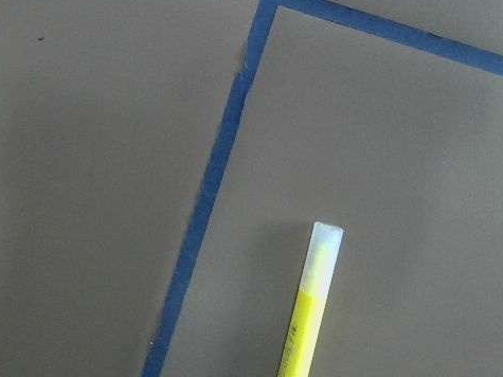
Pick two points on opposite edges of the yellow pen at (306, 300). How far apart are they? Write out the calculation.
True size: about 1.5 cm
Edges: (295, 298), (324, 305)
Size in the image = sqrt((324 - 295)^2 + (305 - 298)^2) = 30 px
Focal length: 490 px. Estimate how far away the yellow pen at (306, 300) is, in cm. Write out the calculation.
Distance from the camera = focal length * true size / size in the image = 490 * 1.5 / 30 = 24.5 cm
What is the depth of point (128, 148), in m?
0.26
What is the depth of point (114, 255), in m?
0.27
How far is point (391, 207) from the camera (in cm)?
26.4
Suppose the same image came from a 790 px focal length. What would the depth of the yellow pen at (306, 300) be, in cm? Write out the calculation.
Distance from the camera = focal length * true size / size in the image = 790 * 1.5 / 30 = 39.5 cm
